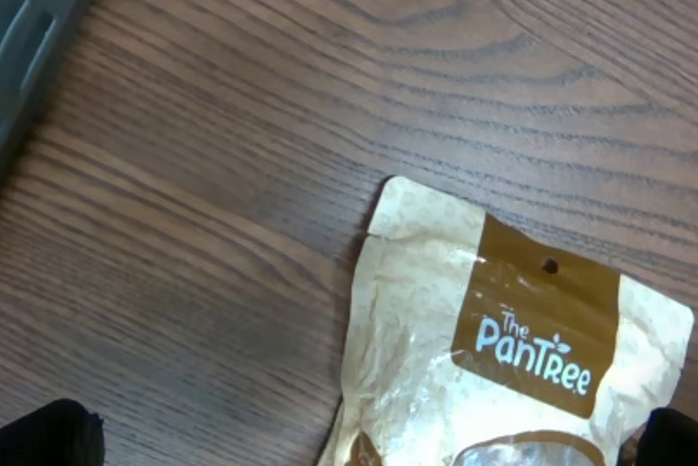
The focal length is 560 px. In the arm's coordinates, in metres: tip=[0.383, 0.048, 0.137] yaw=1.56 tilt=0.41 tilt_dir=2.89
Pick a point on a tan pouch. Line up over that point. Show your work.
Tan pouch: pixel (517, 347)
Going straight down, the gripper lands at: (322, 295)
Error right in the picture ~ 0.073 m
Error up in the picture ~ -0.016 m
Picture right, in the arm's axes = (cos(yaw), sin(yaw)) = (cos(1.56), sin(1.56)) = (0.011, 1.000)
Picture up, in the arm's axes = (-sin(yaw), cos(yaw)) = (-1.000, 0.011)
Move = error right * picture right + error up * picture up = 0.073 * (0.011, 1.000) + (-0.016) * (-1.000, 0.011) = (0.017, 0.073) m
Goal = tip + move = (0.383, 0.048) + (0.017, 0.073) = (0.400, 0.121) m
Length of the move = sqrt(0.017**2 + 0.073**2) = 0.075 m
Already lined up (within 0.02 m)? 0.075 >= 0.02, so no
